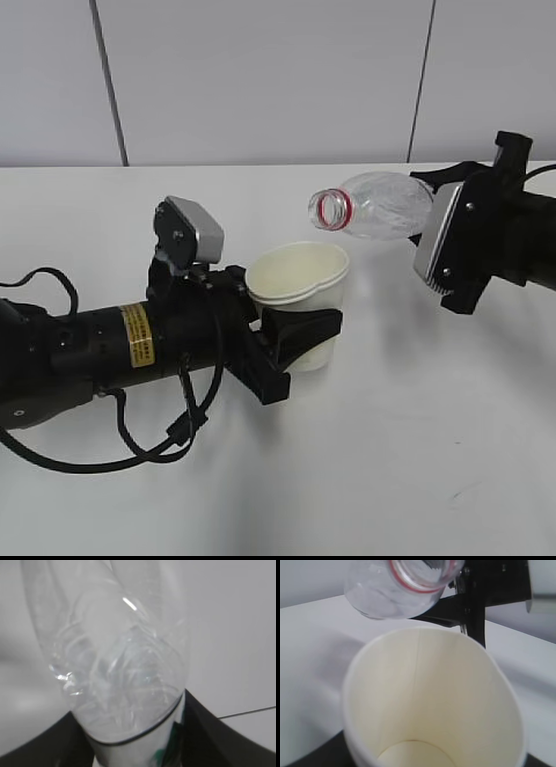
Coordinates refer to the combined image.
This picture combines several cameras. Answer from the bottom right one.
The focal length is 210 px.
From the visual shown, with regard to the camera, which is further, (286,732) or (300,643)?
(300,643)

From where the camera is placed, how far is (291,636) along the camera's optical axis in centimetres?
32.9

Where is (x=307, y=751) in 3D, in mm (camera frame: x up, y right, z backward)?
(-82, -95, -183)

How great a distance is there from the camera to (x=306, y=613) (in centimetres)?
40.2

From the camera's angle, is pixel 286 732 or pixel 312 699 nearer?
pixel 286 732

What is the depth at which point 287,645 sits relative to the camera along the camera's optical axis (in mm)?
307

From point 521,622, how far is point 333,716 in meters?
0.56

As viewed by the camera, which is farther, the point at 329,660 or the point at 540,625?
the point at 540,625

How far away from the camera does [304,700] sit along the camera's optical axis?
0.23 meters

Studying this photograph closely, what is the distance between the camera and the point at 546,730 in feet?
0.88

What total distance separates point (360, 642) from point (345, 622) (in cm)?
7.7

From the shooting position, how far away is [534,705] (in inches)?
12.18

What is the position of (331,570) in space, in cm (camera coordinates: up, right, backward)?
(19.5, -19.5, -48.6)

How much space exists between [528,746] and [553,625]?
0.44m

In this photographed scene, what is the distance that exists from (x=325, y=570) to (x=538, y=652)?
512mm

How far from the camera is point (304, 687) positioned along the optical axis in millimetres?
245

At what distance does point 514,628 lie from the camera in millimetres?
616

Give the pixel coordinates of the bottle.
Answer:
[396, 586]
